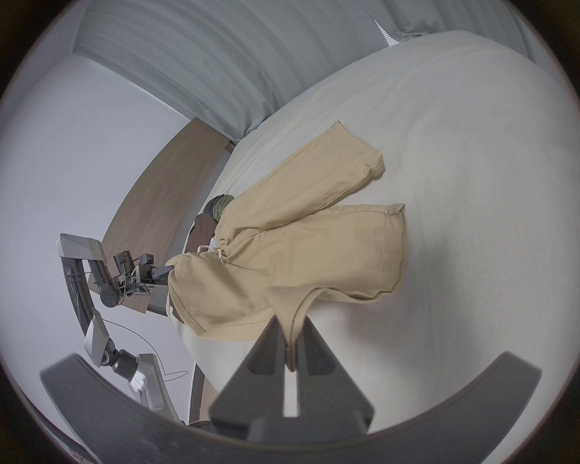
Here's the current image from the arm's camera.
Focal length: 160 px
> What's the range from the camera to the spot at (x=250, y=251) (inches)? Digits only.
11.8
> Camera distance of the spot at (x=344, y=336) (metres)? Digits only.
0.145
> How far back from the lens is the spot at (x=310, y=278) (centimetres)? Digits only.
19.3
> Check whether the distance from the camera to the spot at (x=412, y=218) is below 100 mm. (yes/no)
no
